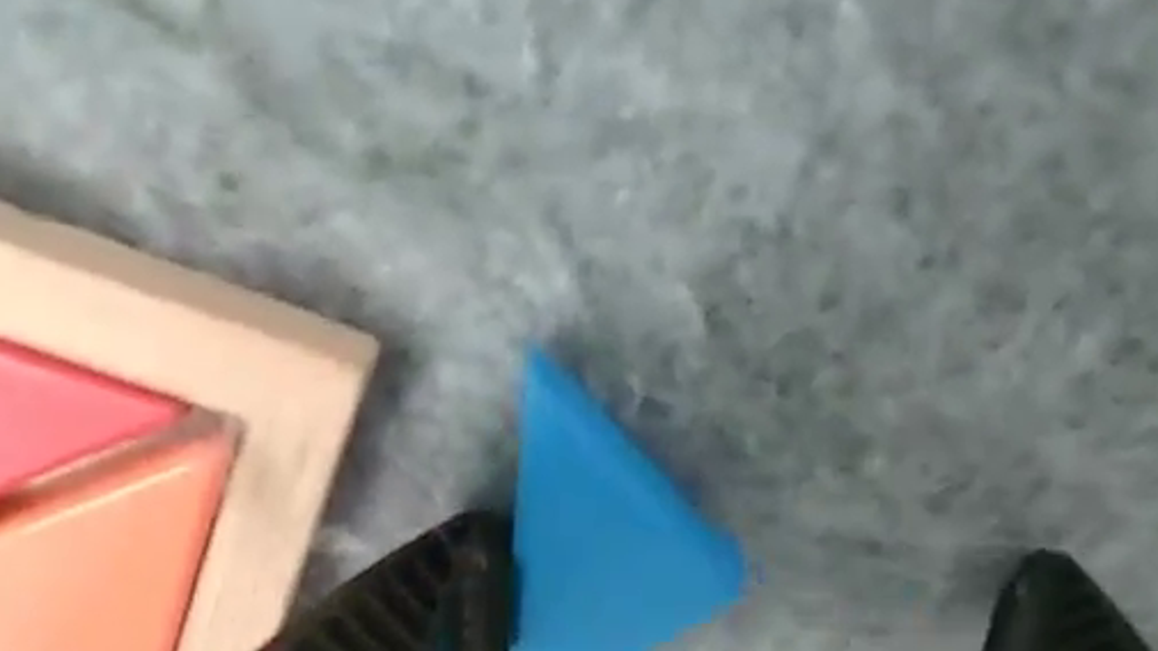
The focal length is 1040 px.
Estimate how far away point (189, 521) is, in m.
0.106
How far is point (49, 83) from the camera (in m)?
0.097
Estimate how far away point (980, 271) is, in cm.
10.3
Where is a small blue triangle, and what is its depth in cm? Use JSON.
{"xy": [622, 565], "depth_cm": 10.8}
